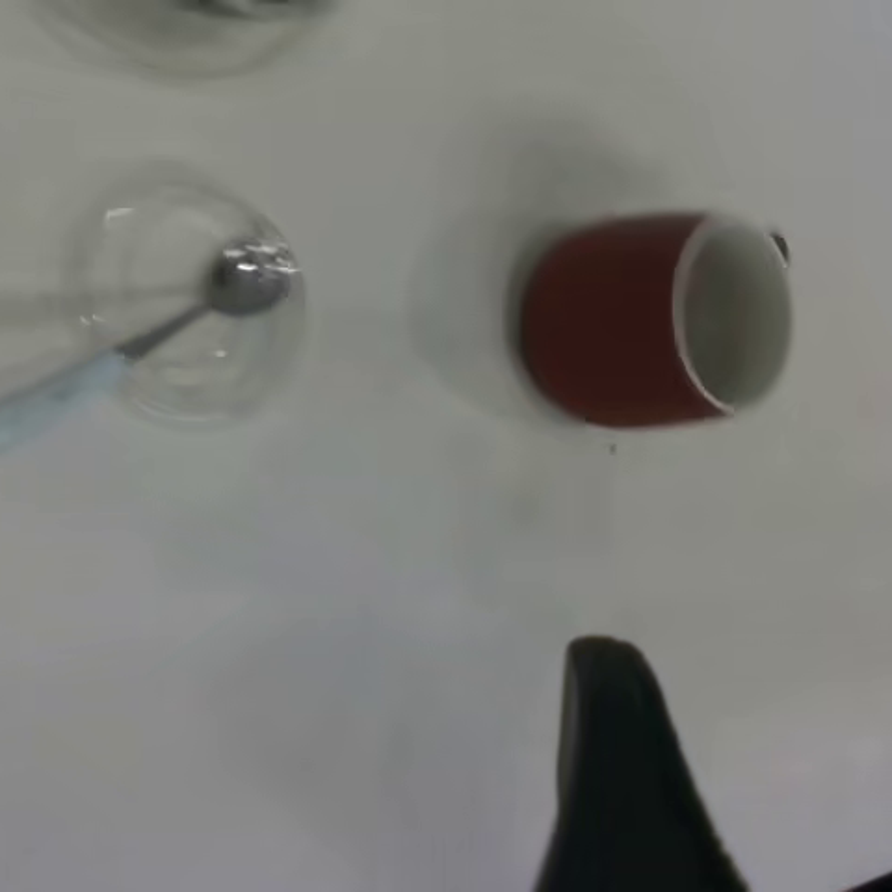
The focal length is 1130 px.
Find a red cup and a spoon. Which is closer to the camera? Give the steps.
Red cup: pixel (638, 322), depth ≈ 44.9 cm
Spoon: pixel (99, 372), depth ≈ 38.9 cm
Compare the depths: 38.9 < 44.9
Closer: spoon
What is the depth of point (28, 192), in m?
0.375
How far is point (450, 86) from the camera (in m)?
0.482
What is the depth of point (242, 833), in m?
0.426
